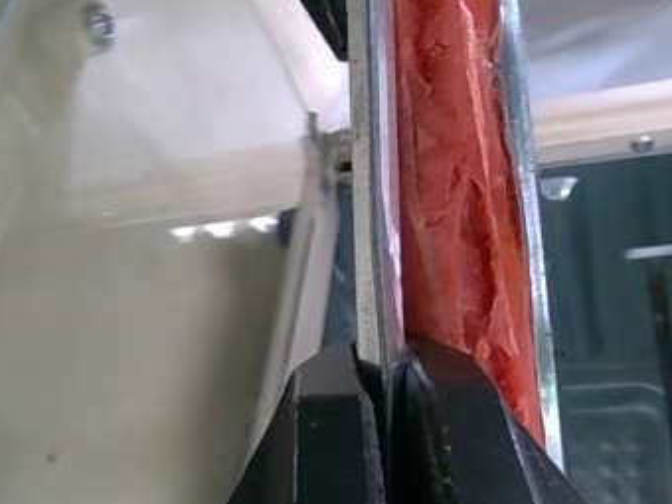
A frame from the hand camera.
**Question:** How much farther than the point at (283, 441) is the point at (421, 259) from the camera?
Options: 1.3 in | 0.8 in | 0.5 in
**Answer:** 1.3 in

**Question:** How much farther than the point at (368, 329) is the point at (425, 99) from the camera?
Options: 0.8 in | 0.4 in
**Answer:** 0.8 in

**Question:** How much farther than the point at (252, 465) is the point at (483, 101) from the camera?
Options: 2.3 in | 1.6 in
**Answer:** 1.6 in

